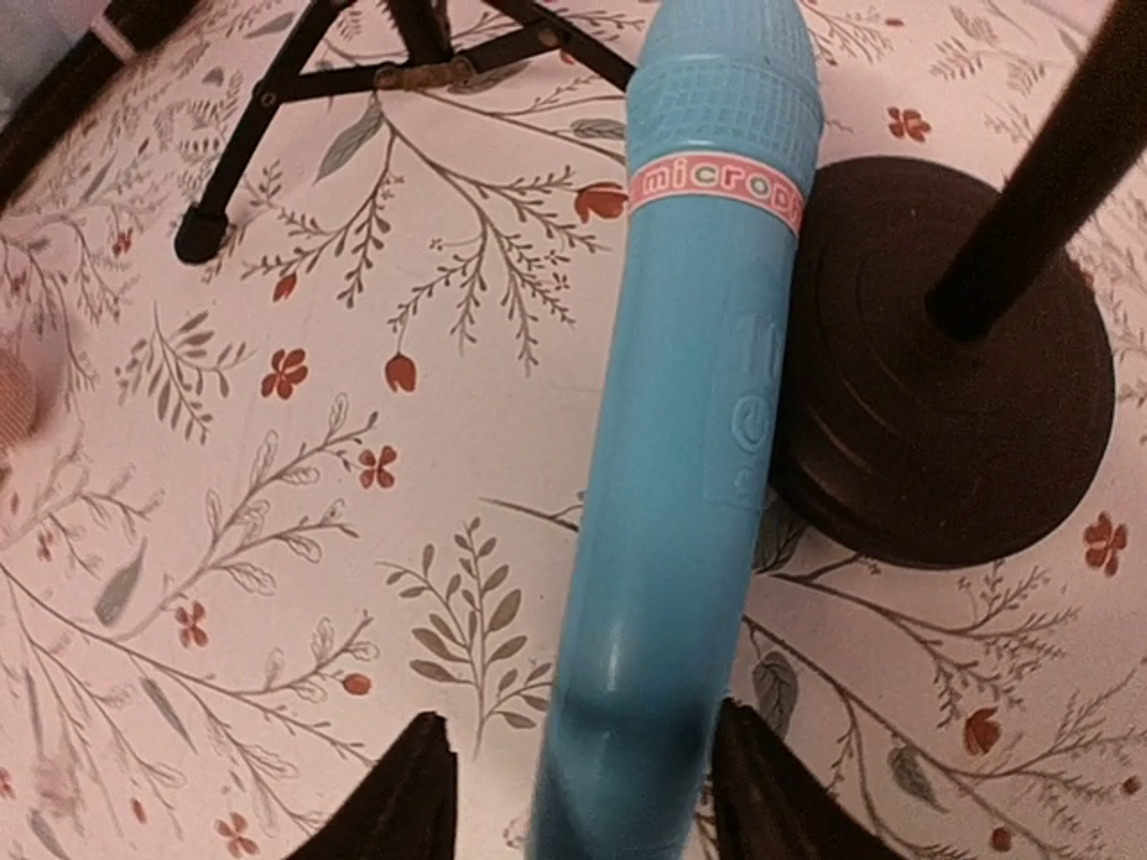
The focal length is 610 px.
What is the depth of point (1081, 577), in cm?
11.6
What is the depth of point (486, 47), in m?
0.156
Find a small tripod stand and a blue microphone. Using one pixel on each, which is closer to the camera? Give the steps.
Small tripod stand: pixel (432, 63), depth ≈ 17.1 cm
Blue microphone: pixel (723, 103), depth ≈ 10.7 cm
Compare the depths: 10.7 < 17.1
Answer: blue microphone
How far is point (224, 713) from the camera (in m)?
0.137
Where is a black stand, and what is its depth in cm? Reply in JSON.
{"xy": [950, 386], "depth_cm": 12.0}
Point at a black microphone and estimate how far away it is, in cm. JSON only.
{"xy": [129, 27], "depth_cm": 23.3}
